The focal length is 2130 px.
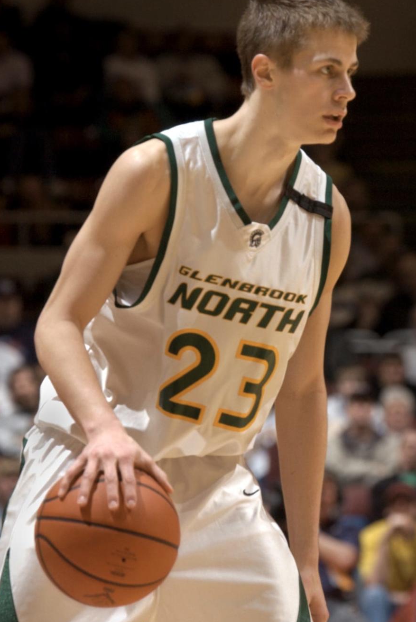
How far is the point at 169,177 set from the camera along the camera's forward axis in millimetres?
5192

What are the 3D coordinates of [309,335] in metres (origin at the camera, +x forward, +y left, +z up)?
(5.77, -0.27, -0.07)

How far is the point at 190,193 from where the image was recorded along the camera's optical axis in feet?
17.3

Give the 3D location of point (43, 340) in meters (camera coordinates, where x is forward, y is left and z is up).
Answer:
(4.90, 0.38, -0.07)

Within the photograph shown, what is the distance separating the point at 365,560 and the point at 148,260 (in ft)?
23.7

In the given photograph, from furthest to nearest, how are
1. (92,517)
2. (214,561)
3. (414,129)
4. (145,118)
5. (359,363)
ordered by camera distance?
(414,129) > (145,118) > (359,363) > (214,561) > (92,517)

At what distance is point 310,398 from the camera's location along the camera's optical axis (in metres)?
5.83

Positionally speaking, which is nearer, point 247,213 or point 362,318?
point 247,213

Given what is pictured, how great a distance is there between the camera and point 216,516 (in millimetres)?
5322

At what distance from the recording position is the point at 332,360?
18382mm

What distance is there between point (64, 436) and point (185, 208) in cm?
66

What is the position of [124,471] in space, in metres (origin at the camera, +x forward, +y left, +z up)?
(4.37, 0.17, -0.33)

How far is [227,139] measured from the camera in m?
5.44

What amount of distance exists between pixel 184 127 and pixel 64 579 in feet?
4.44

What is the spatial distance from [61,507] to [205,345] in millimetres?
914

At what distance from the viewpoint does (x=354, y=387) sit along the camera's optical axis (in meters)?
16.4

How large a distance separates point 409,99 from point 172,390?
898 inches

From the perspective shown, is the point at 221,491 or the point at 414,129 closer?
the point at 221,491

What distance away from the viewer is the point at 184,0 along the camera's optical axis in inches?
1063

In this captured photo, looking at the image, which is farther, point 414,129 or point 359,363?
point 414,129

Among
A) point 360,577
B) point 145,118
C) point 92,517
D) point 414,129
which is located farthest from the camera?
point 414,129

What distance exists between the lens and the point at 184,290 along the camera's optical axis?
5.29m

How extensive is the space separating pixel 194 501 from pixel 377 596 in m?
6.45
